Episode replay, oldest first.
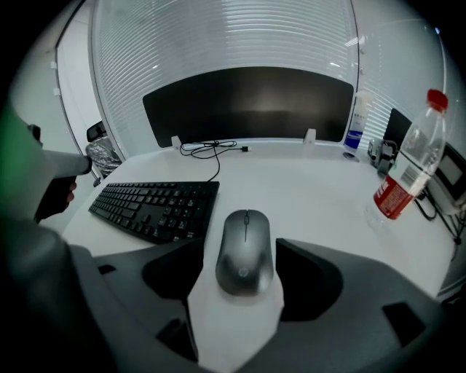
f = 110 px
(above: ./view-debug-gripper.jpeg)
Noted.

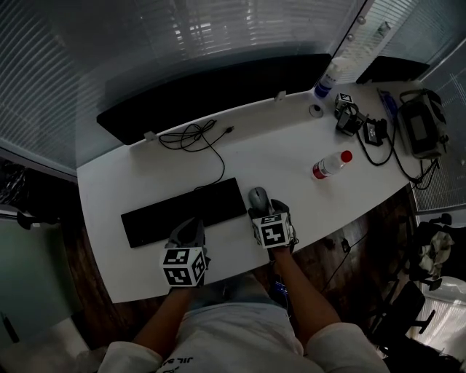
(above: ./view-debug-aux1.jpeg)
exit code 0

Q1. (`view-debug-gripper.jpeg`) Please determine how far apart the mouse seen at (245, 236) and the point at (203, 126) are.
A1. Just about 15.5 inches.

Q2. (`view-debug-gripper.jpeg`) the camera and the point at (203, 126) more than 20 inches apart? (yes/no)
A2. No

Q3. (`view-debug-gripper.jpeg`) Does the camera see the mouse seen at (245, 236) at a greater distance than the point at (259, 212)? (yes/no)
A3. No

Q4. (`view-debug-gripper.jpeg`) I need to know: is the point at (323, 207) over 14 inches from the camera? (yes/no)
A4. No

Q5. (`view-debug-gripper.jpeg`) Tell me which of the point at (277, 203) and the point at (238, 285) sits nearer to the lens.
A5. Going with the point at (238, 285).

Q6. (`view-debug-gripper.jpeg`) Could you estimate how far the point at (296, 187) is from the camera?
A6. Estimated at 8.0 inches.

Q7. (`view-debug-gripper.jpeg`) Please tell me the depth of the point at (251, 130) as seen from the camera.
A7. Close to 14.5 inches.

